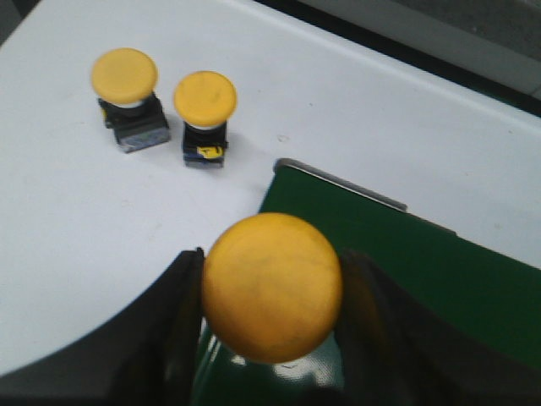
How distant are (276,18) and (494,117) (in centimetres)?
20.8

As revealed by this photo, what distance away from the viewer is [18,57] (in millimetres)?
325

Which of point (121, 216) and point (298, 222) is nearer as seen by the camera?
point (298, 222)

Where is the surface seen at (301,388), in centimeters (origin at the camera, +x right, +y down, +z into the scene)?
(1.5, 9.9, 20.2)

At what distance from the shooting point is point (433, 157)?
13.27 inches

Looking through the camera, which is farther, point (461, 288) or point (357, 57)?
point (357, 57)

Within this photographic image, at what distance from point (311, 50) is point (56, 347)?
293mm

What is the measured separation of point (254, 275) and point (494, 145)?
30.9 centimetres

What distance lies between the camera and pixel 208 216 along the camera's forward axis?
0.977 ft

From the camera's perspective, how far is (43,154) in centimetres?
29.9

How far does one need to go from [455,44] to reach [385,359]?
0.32m

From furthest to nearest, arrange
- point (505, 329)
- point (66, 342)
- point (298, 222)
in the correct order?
1. point (66, 342)
2. point (505, 329)
3. point (298, 222)

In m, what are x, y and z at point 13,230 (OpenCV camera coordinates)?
(-0.171, 0.031, 0.278)

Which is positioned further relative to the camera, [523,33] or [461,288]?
[523,33]

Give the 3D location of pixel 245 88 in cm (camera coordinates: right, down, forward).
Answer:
(-2.1, -7.9, 34.0)

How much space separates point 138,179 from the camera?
301mm

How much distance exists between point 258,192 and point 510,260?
16.7cm

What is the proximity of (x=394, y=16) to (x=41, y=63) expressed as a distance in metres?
0.28

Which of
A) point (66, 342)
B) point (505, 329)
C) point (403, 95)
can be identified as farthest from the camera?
point (403, 95)

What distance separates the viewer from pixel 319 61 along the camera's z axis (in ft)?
1.18

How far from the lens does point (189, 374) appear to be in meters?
0.11

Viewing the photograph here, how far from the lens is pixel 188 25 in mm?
357

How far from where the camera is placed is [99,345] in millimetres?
72
